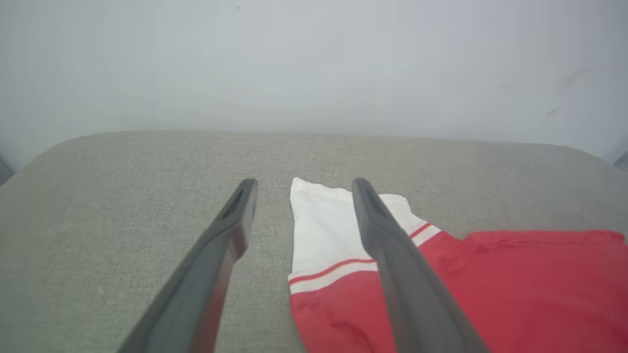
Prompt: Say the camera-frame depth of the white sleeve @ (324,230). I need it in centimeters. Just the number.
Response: 25.2

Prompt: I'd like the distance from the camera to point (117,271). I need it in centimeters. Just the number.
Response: 19.9

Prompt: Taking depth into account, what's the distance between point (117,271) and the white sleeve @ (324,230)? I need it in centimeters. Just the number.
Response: 18.8

